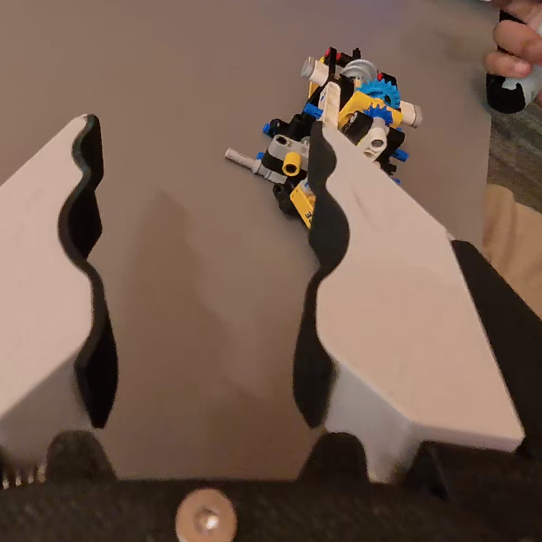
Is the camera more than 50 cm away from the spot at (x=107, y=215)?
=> no
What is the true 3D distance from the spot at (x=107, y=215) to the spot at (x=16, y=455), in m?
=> 0.145 m
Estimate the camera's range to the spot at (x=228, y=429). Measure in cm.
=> 18.3 cm
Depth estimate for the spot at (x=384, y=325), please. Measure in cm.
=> 8.1 cm
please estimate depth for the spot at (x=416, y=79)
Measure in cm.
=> 39.2 cm
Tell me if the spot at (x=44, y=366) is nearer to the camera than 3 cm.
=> no
